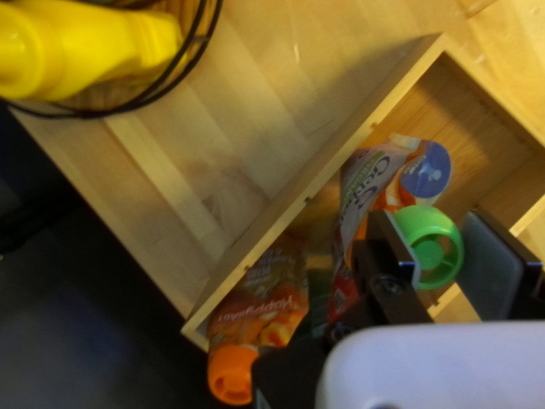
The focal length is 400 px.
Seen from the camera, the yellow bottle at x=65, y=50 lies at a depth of 185 mm.
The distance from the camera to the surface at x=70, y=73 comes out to 192 mm.
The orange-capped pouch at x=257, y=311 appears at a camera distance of 269 mm.
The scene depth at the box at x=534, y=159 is 296 mm.
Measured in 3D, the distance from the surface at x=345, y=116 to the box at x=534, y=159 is 142 mm.
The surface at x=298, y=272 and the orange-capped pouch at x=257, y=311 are 46 mm apart.
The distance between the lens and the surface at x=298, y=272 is 295 mm.
